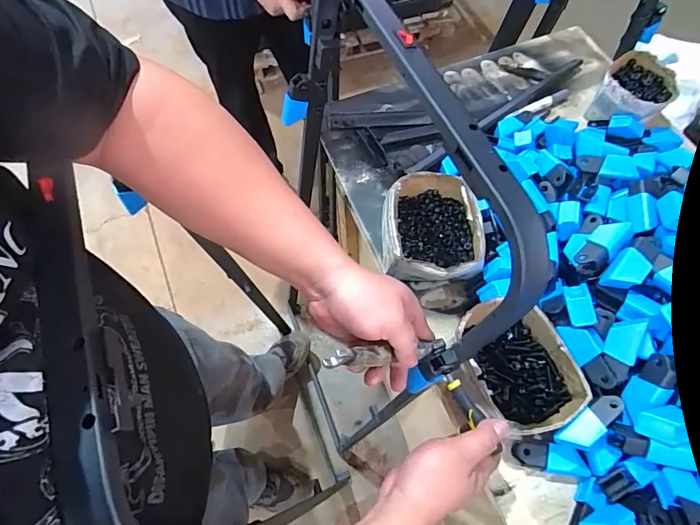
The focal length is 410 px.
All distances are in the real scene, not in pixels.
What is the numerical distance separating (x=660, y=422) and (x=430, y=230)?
37.7 cm

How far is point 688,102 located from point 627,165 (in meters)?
1.579

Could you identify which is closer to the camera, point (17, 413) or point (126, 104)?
point (17, 413)

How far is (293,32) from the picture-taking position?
1167mm

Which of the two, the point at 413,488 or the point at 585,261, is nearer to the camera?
the point at 413,488

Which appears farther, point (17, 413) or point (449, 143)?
point (449, 143)

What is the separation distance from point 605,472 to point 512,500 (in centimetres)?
11.5

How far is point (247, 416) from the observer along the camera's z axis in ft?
3.432

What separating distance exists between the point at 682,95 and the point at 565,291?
5.866ft

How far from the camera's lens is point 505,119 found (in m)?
0.764

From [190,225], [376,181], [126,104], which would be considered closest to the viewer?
[126,104]

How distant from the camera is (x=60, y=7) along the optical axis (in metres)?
0.280

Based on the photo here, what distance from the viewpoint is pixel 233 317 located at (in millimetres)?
1438

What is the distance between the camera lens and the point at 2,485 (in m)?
0.218

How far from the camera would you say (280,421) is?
1.302 meters

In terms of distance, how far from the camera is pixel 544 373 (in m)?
0.554

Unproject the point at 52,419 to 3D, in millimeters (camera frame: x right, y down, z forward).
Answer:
(-178, 94, 246)

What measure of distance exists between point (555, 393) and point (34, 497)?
0.547m

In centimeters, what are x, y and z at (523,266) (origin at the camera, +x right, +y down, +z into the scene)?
(14.7, 0.3, 34.8)

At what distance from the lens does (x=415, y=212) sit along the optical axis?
67.0 centimetres

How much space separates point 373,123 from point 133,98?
541 mm

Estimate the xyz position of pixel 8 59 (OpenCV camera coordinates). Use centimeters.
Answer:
(-18.8, -11.2, 22.7)

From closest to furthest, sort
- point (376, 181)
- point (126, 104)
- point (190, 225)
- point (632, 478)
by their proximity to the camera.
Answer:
point (126, 104) → point (190, 225) → point (632, 478) → point (376, 181)
